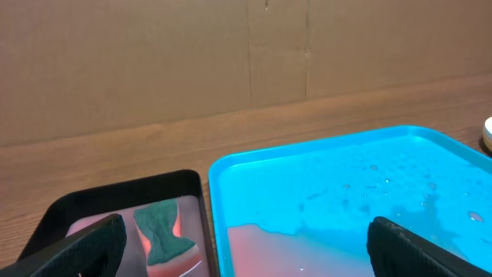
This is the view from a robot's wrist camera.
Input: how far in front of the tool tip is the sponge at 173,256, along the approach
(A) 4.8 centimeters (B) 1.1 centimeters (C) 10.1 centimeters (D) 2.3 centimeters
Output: (C)
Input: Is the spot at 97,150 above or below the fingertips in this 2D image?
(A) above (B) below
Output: (A)
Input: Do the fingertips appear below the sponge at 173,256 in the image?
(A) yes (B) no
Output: (B)
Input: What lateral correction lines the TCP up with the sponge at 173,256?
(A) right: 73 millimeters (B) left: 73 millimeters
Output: (B)
